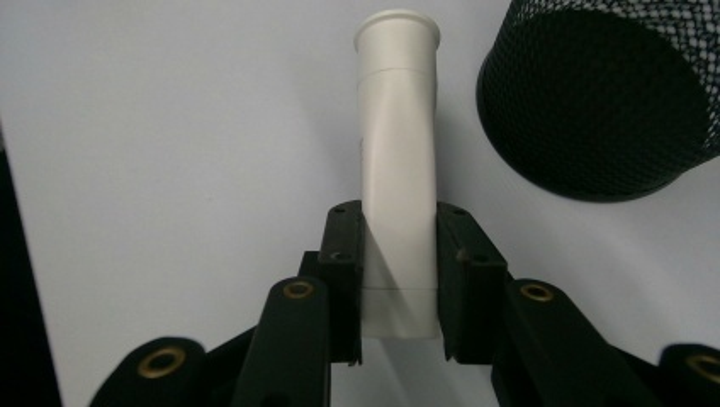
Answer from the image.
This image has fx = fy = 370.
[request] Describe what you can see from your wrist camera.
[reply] My black gripper jaws are closed around a white tube with a rimmed end. To the upper right is a black wire-mesh cup, partly out of view. Both are seen against a plain, pale surface, with a dark area at the left edge.
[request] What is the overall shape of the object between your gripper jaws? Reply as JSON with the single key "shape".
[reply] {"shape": "cylindrical"}
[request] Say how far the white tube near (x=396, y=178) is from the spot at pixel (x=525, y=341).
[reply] approx. 4.6 centimetres
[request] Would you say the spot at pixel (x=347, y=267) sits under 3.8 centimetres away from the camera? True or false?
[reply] false
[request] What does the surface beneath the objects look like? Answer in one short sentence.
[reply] It is a plain, pale whitish-grey surface.
